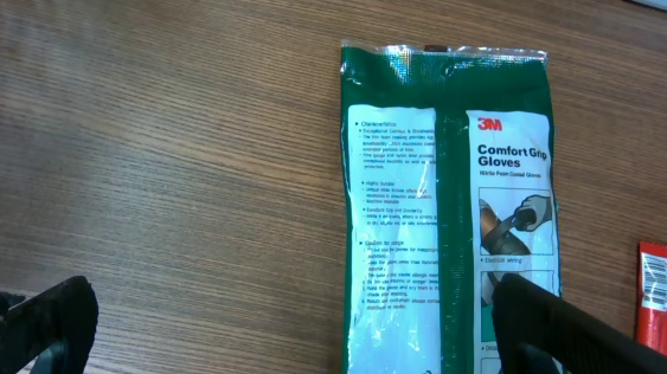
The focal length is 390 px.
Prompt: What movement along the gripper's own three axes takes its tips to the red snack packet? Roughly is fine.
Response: 216 millimeters right, 118 millimeters down and 93 millimeters forward

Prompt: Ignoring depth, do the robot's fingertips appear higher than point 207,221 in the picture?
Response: No

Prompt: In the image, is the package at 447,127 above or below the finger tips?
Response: Above

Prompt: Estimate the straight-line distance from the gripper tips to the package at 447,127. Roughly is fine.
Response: Roughly 172 millimeters

